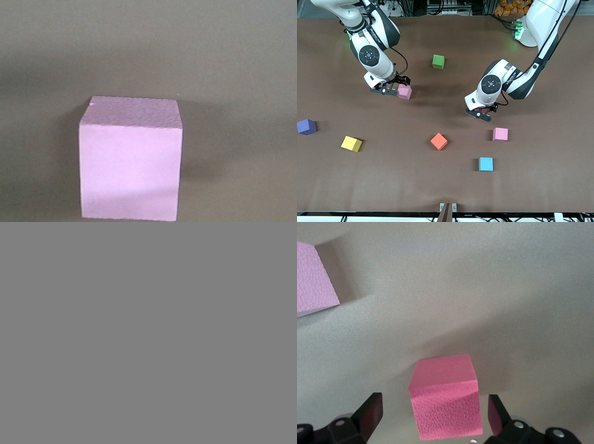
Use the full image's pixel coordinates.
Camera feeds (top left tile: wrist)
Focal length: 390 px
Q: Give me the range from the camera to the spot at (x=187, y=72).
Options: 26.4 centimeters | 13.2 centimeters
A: 26.4 centimeters
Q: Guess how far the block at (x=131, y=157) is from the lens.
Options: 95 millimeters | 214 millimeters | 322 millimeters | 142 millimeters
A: 214 millimeters
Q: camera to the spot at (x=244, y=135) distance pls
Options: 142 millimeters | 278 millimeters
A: 278 millimeters
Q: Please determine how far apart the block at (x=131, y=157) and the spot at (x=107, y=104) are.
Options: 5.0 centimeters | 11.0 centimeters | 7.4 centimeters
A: 5.0 centimeters
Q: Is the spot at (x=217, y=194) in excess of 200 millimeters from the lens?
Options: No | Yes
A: Yes
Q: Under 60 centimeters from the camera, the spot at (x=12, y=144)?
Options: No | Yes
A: Yes
